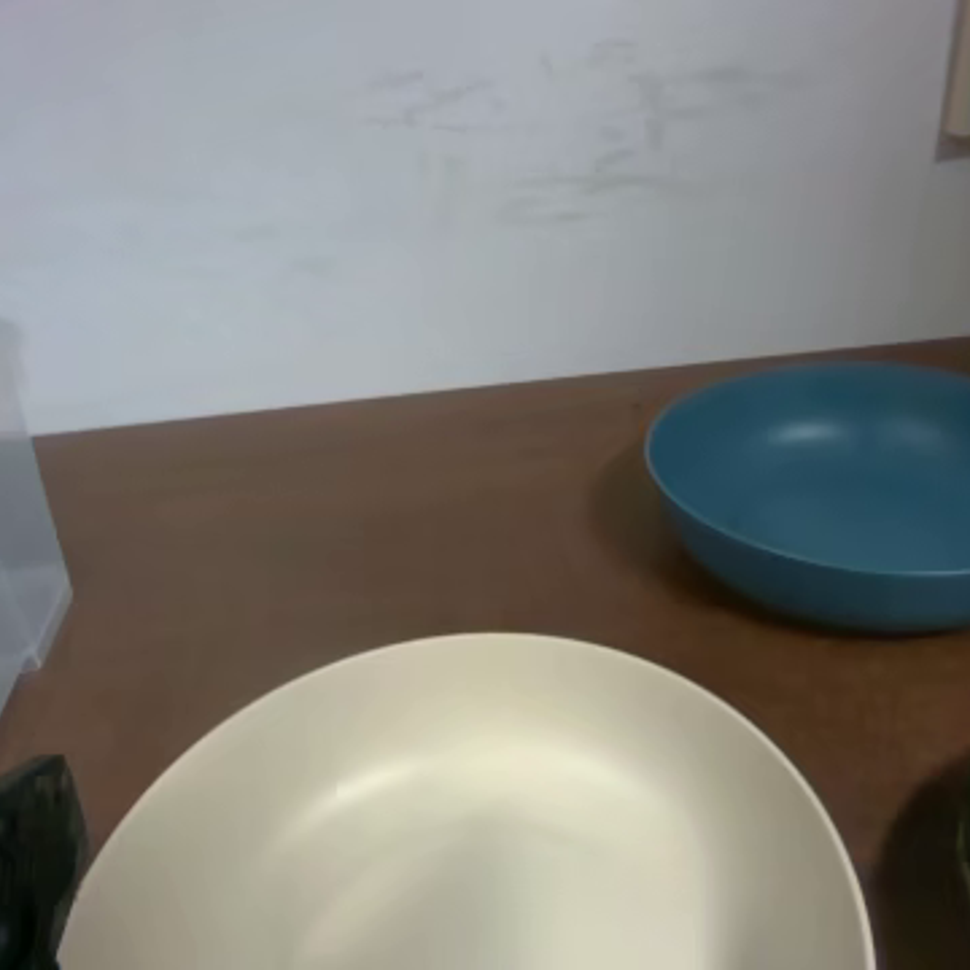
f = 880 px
Getting the fingertips onto the large bowl at x=489, y=804 requires moving 5 millimeters to the left, 151 millimeters down and 152 millimeters forward.
